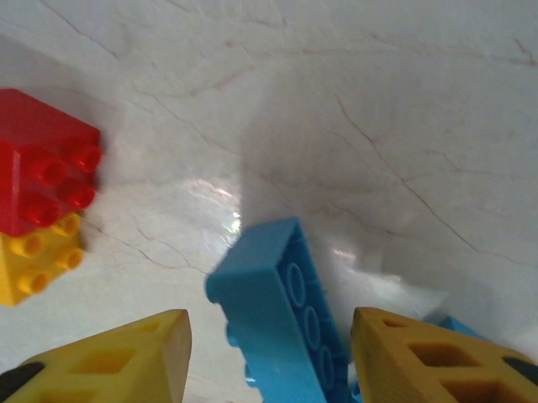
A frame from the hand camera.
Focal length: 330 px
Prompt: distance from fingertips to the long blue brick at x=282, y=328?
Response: 8 millimetres.

